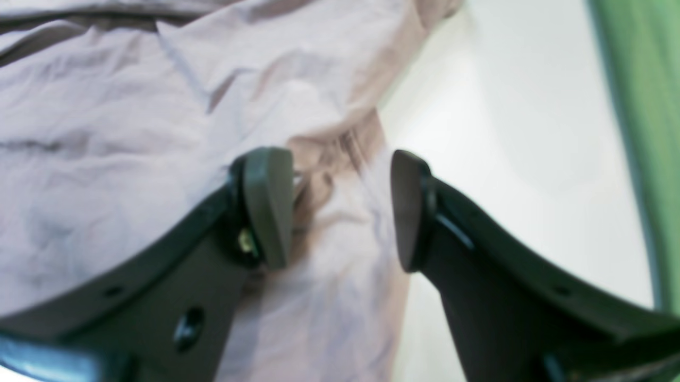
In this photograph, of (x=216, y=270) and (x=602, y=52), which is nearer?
(x=216, y=270)

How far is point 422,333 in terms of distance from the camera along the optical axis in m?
0.16

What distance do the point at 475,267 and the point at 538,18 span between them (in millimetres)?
253

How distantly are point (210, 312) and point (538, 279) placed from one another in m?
0.08

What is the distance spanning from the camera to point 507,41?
220 millimetres

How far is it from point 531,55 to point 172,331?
0.27m

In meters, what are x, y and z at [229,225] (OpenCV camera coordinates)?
(-0.033, 0.010, 0.086)

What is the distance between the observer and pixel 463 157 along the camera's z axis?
19.6 cm

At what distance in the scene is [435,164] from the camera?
0.20m

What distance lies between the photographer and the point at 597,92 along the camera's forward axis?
0.21 m

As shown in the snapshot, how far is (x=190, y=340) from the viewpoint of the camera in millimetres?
69

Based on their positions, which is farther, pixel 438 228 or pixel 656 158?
pixel 656 158

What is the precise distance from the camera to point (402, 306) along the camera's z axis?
0.508ft

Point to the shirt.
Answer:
(105, 159)

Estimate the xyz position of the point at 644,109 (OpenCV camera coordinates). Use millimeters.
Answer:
(213, -57, 200)

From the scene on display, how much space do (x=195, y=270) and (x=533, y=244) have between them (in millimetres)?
191

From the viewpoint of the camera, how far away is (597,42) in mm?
219

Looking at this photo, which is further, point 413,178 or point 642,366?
point 413,178
